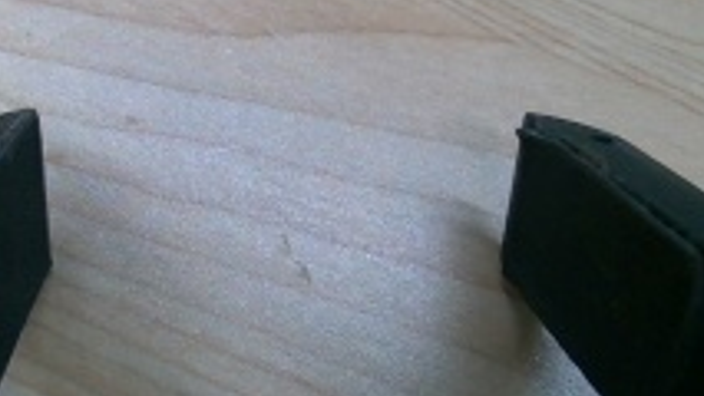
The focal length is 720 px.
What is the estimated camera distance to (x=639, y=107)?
129 millimetres

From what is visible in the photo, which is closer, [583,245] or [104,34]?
[583,245]

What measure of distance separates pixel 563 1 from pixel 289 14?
50 millimetres

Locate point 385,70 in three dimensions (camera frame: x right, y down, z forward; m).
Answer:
(0.005, -0.022, 0.123)

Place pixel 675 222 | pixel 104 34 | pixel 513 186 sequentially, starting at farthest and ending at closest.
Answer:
pixel 104 34 > pixel 513 186 > pixel 675 222

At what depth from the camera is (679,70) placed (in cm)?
13.3

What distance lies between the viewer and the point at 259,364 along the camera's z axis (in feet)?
0.328

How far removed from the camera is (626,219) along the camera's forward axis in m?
0.076

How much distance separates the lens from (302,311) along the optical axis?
0.104m

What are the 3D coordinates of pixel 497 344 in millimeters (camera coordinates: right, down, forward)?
(20, 20, 108)

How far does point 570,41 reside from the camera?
13.2 cm

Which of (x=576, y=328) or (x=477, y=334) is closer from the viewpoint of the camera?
(x=576, y=328)

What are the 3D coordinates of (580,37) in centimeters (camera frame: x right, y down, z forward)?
(3.9, -2.8, 13.3)

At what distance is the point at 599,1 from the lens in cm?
13.7

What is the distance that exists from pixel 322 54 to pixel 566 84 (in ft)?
0.136

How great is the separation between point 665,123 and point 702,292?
0.066 m

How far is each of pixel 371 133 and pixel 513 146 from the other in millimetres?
23

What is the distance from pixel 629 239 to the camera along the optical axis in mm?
76

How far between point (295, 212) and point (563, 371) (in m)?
0.043

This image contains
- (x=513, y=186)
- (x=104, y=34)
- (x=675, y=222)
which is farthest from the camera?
(x=104, y=34)

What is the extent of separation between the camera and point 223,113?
0.114m

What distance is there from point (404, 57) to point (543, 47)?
0.081ft
